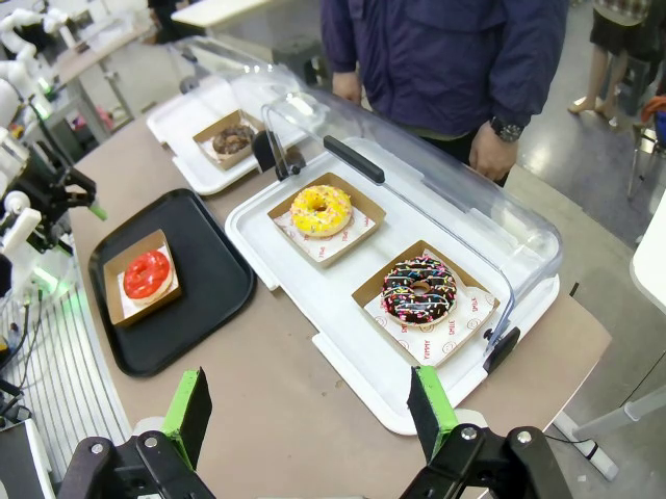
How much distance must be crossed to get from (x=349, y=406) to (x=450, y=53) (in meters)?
0.537

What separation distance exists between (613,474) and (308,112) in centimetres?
131.5

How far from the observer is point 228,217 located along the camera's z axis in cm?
61.2

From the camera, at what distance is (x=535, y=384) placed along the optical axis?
39.5cm

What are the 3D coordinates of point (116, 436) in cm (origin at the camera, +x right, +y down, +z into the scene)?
(-41.2, 33.9, 57.3)

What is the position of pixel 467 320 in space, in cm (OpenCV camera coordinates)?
(16.5, 7.9, 44.1)

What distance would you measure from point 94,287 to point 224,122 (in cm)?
45.7

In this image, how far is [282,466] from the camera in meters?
0.395

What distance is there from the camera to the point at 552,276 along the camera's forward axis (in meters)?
0.335

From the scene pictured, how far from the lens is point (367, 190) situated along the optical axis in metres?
0.608

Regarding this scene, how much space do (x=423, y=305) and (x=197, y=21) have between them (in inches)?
61.77

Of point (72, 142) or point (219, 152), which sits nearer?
point (219, 152)

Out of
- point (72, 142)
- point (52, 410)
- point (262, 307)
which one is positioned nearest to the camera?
point (262, 307)

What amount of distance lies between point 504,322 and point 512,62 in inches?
15.63

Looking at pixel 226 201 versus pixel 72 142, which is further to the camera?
pixel 72 142

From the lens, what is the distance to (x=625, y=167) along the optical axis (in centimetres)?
153.9

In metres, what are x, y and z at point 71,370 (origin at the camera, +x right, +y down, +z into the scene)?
(-0.589, 0.256, 0.675)

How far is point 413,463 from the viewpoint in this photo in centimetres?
37.2

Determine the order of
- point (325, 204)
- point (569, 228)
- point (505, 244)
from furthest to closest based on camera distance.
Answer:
1. point (569, 228)
2. point (325, 204)
3. point (505, 244)

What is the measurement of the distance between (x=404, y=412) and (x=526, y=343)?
17.7 centimetres

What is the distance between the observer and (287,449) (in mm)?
406

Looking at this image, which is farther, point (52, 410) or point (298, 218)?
point (52, 410)

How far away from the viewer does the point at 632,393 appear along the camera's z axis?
96.8 centimetres
